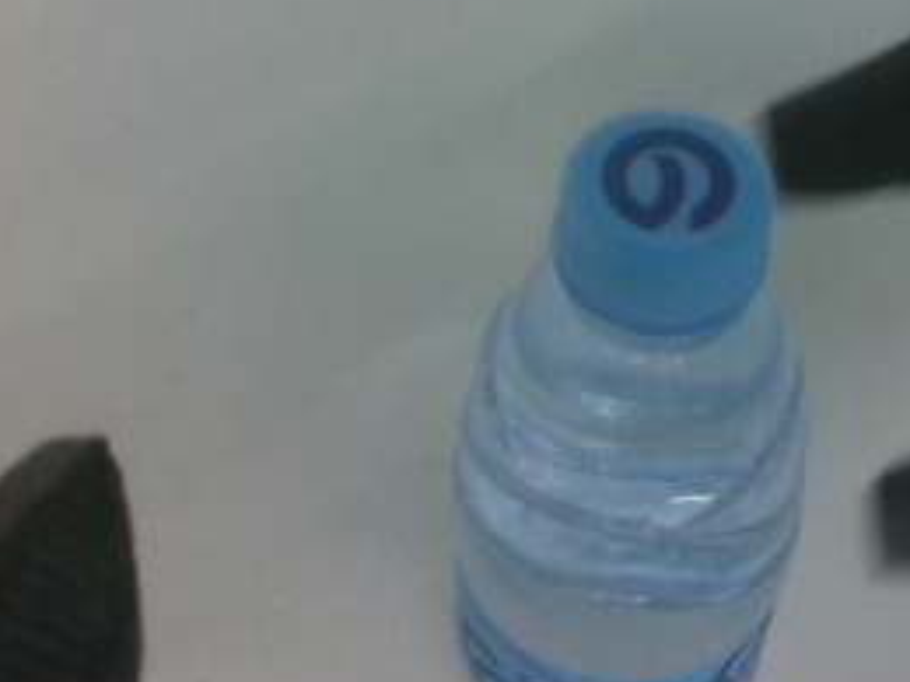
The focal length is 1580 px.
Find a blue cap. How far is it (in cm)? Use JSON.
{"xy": [670, 190], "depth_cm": 22.7}
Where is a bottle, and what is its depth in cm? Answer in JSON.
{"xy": [631, 438], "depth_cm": 25.0}
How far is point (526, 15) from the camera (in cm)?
48.4
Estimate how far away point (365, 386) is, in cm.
39.5
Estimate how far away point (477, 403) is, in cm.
27.2
